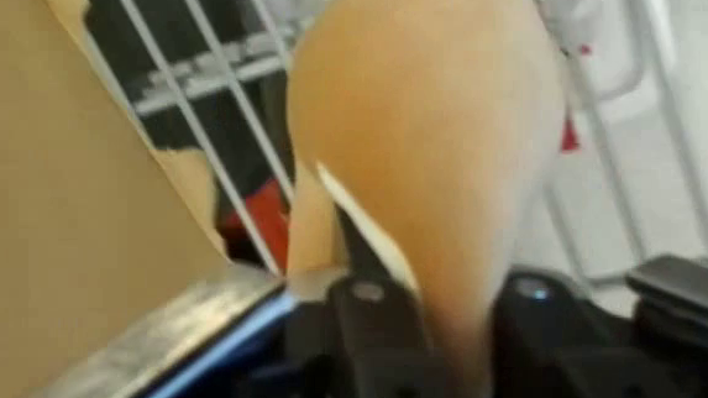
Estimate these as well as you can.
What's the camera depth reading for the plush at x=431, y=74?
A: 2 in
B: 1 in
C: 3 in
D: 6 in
D
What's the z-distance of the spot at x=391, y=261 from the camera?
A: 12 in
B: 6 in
B
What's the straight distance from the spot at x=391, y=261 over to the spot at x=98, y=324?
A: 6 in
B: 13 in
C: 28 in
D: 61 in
A
